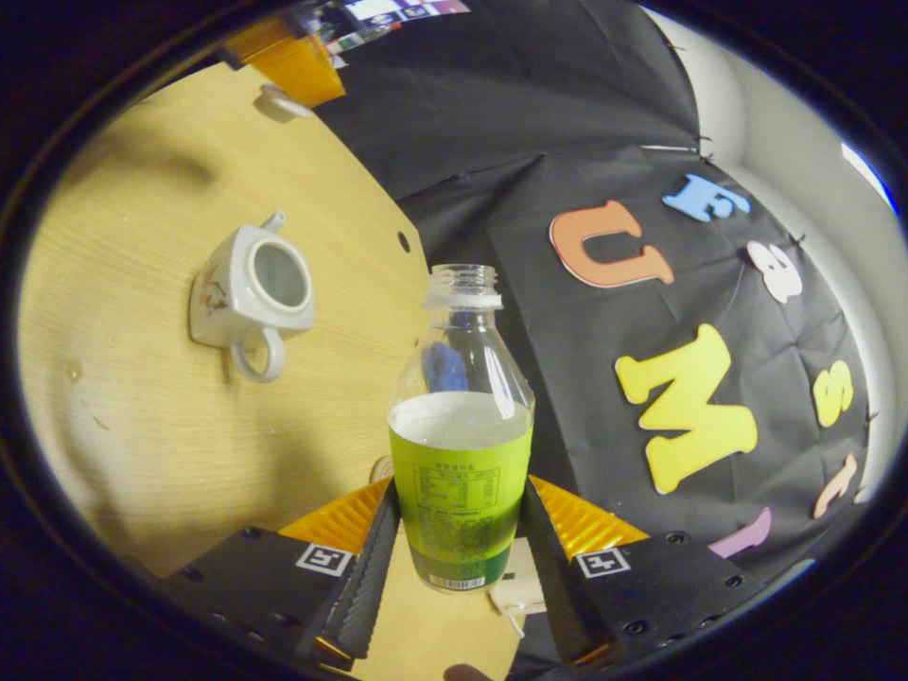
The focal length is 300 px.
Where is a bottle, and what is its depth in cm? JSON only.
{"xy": [462, 405], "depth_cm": 10.6}
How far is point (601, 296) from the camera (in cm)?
68.0
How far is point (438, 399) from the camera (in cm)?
10.7
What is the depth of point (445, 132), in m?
0.708
